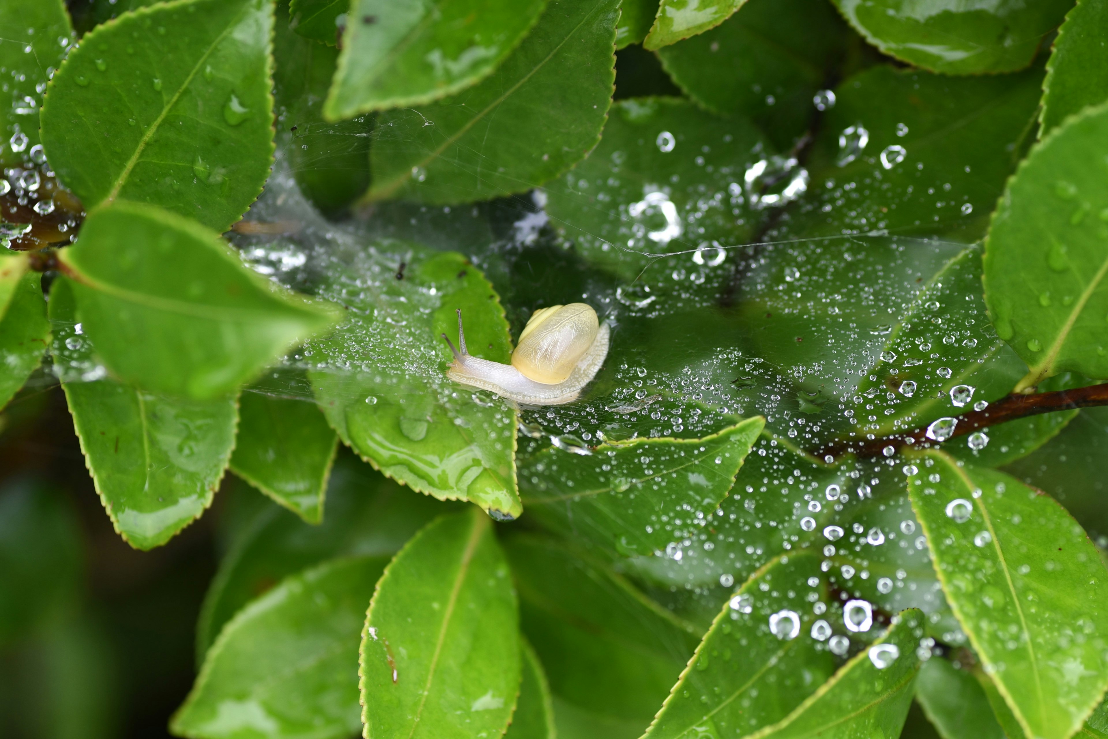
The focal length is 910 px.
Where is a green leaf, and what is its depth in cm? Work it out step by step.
Position in the image: (179, 302)
Edge pixels: (61, 252), (287, 349)
Apparent size = sqrt((287 - 61)^2 + (349 - 252)^2) = 246 px
True size ≈ 3.4 cm
Distance from the camera = focal length * true size / apparent size = 910 * 3.4 / 246 = 12.6 cm
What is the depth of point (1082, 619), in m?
0.175
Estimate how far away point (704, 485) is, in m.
0.187
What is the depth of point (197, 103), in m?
0.178
